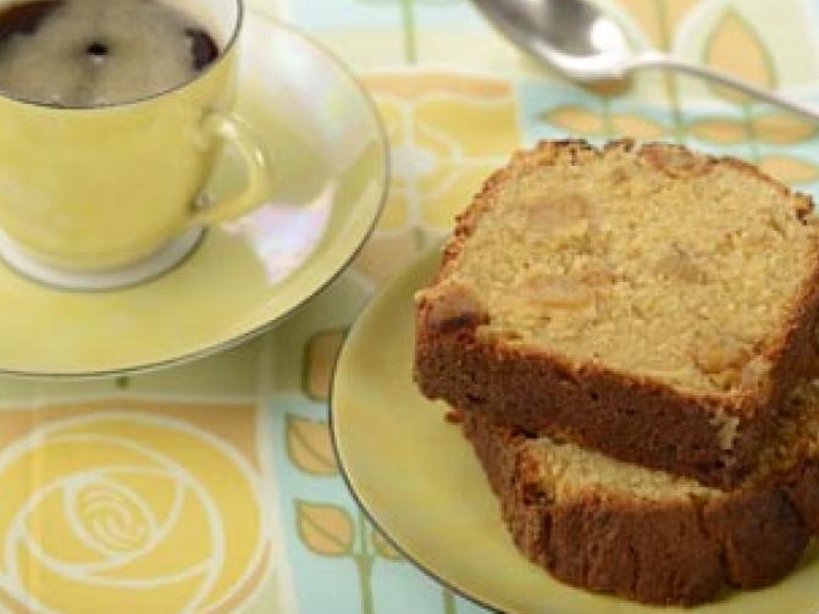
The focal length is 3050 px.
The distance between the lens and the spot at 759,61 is 90.1 cm.
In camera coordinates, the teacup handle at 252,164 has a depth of 78.9 cm.
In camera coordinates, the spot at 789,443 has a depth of 71.7 cm.
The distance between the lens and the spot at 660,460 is 70.9 cm.
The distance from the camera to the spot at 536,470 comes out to 71.0 cm.
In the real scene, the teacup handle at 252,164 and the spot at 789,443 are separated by 16.5 cm, point to point.
